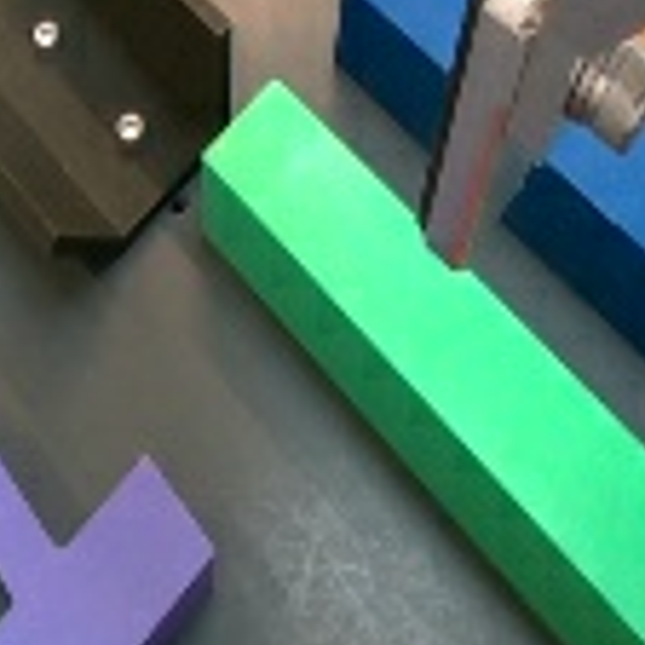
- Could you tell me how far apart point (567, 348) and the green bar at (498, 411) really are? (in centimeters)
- Looks like 6.4 cm.
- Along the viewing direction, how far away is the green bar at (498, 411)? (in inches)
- 11.0 in or so.
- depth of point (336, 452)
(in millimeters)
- Its depth is about 308 mm.
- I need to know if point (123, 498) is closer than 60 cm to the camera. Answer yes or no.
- Yes.
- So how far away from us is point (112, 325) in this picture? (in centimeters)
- The camera is 31.5 cm from point (112, 325).
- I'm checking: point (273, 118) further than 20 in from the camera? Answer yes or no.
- No.
